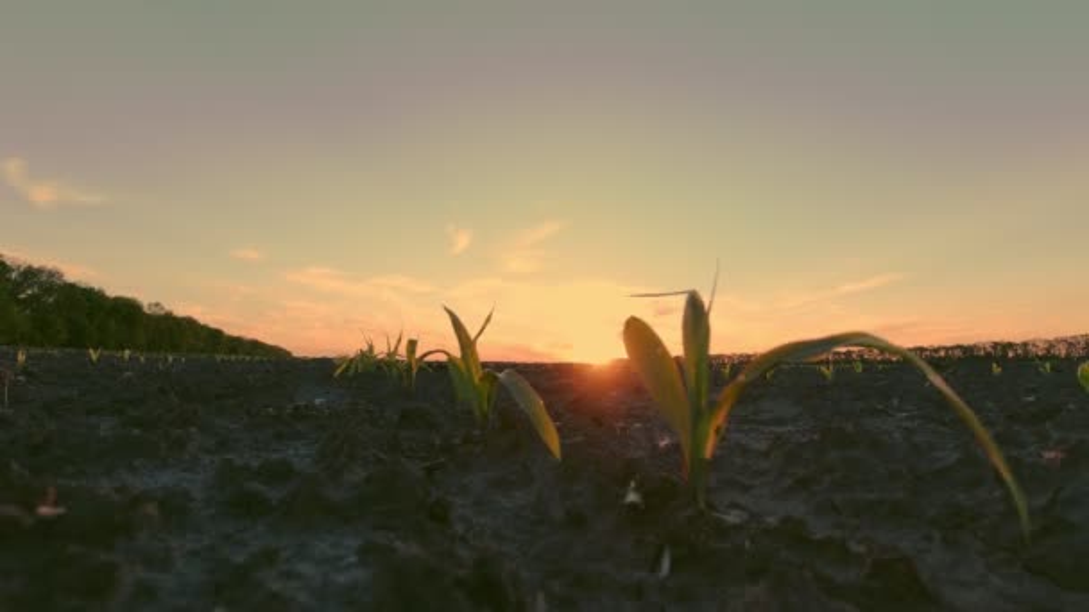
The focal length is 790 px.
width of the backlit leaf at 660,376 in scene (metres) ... 0.014
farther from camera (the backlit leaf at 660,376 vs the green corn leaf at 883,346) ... backlit leaf
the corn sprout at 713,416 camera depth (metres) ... 0.283
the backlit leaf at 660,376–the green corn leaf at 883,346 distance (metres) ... 0.080
